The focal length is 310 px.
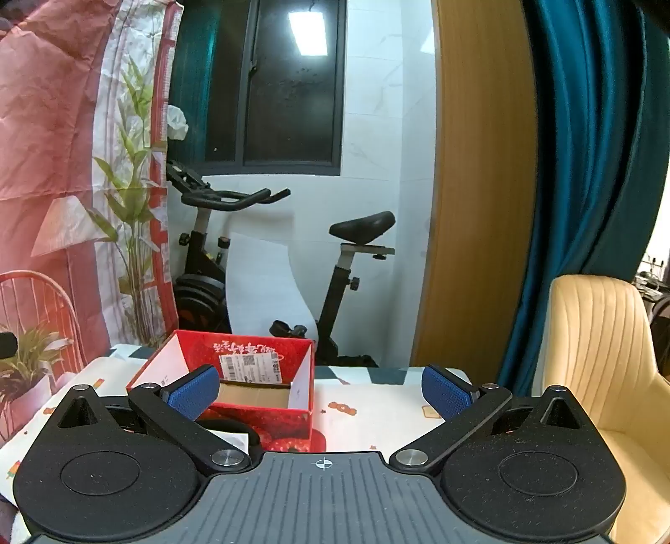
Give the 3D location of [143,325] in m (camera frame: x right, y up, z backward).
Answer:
(-0.582, -0.108, -0.899)

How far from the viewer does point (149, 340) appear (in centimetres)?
93.2

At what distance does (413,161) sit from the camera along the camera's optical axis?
1.040 m

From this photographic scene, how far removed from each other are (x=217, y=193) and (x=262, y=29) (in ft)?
3.415

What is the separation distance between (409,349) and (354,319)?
521mm

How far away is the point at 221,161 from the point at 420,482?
5.411 ft

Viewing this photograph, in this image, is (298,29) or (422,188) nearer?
(422,188)

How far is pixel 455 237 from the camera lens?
0.773 metres

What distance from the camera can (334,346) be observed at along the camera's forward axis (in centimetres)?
126.0

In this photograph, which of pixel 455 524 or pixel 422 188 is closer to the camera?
pixel 455 524

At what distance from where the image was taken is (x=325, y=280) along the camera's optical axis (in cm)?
142.1

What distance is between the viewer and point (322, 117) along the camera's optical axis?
134.1cm

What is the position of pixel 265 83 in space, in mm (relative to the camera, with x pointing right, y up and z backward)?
(-284, 1048, -1303)

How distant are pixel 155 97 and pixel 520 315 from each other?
135.9cm

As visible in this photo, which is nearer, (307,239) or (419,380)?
(419,380)

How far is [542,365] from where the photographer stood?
1.564 ft

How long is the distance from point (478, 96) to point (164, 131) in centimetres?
98.6

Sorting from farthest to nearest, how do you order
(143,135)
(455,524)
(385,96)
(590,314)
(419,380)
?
(385,96)
(143,135)
(419,380)
(590,314)
(455,524)

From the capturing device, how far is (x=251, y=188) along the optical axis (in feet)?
4.403

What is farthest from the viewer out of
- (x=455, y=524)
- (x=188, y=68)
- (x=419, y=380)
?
(x=188, y=68)

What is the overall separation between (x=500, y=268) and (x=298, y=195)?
899mm

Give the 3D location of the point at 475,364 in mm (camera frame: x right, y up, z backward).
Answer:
(484, -228, -891)

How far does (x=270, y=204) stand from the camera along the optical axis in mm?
1353
